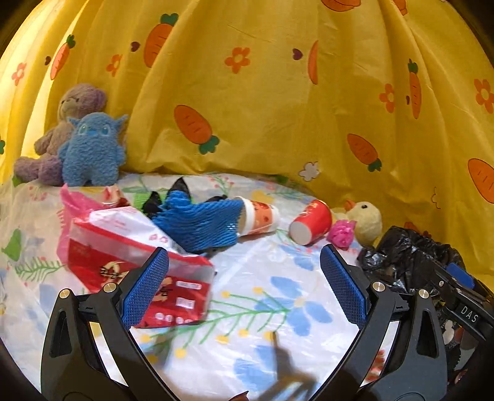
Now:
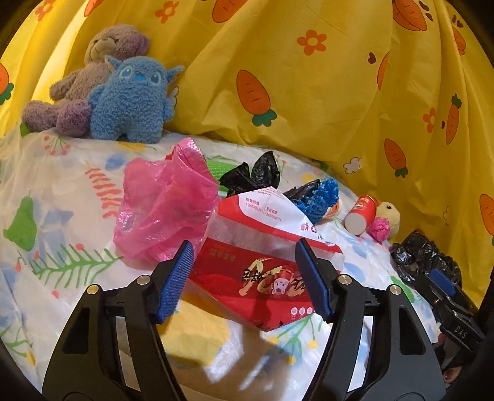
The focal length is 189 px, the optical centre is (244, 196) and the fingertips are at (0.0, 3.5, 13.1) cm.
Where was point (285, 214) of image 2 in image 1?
[134, 226]
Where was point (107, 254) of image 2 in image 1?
[57, 263]
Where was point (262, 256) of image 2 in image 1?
[117, 259]
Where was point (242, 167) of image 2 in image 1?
[153, 196]
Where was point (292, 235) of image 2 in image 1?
[141, 244]
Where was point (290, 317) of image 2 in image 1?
[155, 321]
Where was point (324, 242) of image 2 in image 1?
[176, 252]
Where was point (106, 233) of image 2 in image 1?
[61, 251]
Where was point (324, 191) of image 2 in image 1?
[168, 204]
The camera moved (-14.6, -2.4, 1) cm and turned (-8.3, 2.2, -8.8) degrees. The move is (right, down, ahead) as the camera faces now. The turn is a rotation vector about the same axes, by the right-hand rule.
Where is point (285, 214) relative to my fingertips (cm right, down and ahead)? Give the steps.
Match in image 1: (134, 226)
Lens distortion: too large to triangulate
Depth by eye ≈ 13.9 cm
Right of the camera = (x - centre x) * depth / focal length = (285 - 244) * 13.9 / 189 = 3.0 cm
Down from the camera = (y - centre y) * depth / focal length = (214 - 196) * 13.9 / 189 = 1.3 cm
Offset = (right, down, depth) - fingertips = (3.0, 1.3, 13.9) - (0.0, 3.5, 13.1) = (3.0, -2.2, 0.8) cm
Would the fingertips close on that exact spot? no
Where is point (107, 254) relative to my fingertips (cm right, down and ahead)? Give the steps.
Match in image 1: (57, 263)
Lens distortion: too large to triangulate
Depth by eye ≈ 13.6 cm
Right of the camera ≈ -12.9 cm
Down from the camera ≈ 5.4 cm
Offset = (right, down, depth) - fingertips = (-12.9, 5.4, 13.6) - (0.0, 3.5, 13.1) = (-12.9, 1.9, 0.5) cm
Would the fingertips close on that exact spot? no
